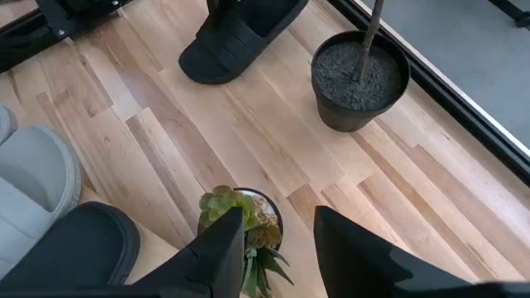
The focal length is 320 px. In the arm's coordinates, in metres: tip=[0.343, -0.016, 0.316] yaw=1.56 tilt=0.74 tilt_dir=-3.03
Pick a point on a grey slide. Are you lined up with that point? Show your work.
Grey slide: pixel (5, 194)
Spot straight below the gripper: (288, 270)
Offset right in the picture ~ -0.242 m
Offset up in the picture ~ 0.051 m
Picture right, in the arm's axes = (cos(yaw), sin(yaw)) = (cos(1.56), sin(1.56)) = (0.011, 1.000)
Picture up, in the arm's axes = (-sin(yaw), cos(yaw)) = (-1.000, 0.011)
Move = offset right * picture right + offset up * picture up = -0.242 * (0.011, 1.000) + 0.051 * (-1.000, 0.011) = (-0.054, -0.241) m
New position = tip + move = (0.343, -0.016) + (-0.054, -0.241) = (0.289, -0.257) m
Distance to move = sqrt((-0.054)**2 + (-0.241)**2) = 0.247 m
Lined up (within 0.02 m)? 0.247 >= 0.02, so no
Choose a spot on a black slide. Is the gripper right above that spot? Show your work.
Black slide: pixel (85, 252)
Spot straight below the gripper: (288, 270)
Offset right in the picture ~ -0.172 m
Offset up in the picture ~ 0.005 m
Picture right, in the arm's axes = (cos(yaw), sin(yaw)) = (cos(1.56), sin(1.56)) = (0.011, 1.000)
Picture up, in the arm's axes = (-sin(yaw), cos(yaw)) = (-1.000, 0.011)
Move = offset right * picture right + offset up * picture up = -0.172 * (0.011, 1.000) + 0.005 * (-1.000, 0.011) = (-0.007, -0.172) m
New position = tip + move = (0.343, -0.016) + (-0.007, -0.172) = (0.336, -0.188) m
Distance to move = sqrt((-0.007)**2 + (-0.172)**2) = 0.172 m
Lined up (within 0.02 m)? 0.172 >= 0.02, so no
